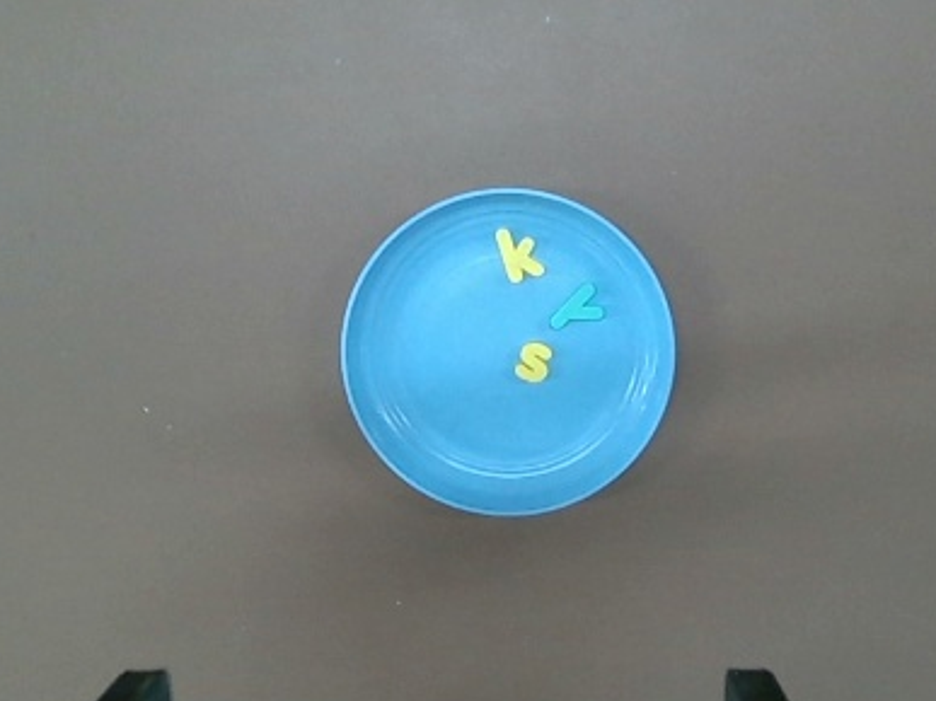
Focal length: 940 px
Not the length, the width: how wide is the blue plate at (506, 327), in cm? Answer: 19.6 cm
